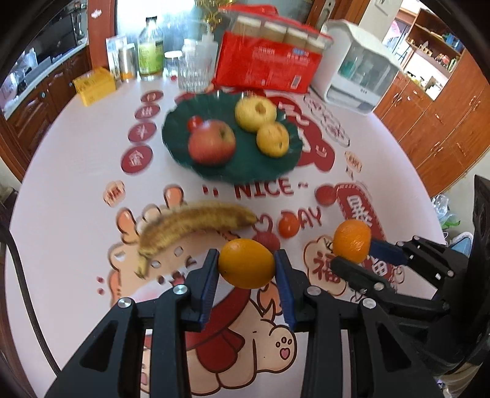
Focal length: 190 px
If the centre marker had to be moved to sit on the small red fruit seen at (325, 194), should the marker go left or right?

Right.

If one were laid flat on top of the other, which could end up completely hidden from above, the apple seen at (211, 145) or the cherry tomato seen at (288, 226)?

The cherry tomato.

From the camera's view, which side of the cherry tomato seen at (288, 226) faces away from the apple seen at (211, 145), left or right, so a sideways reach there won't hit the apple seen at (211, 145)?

Right.

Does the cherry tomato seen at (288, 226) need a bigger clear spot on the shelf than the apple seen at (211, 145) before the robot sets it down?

No.

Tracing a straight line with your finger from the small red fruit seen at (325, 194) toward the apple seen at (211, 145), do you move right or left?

Left.

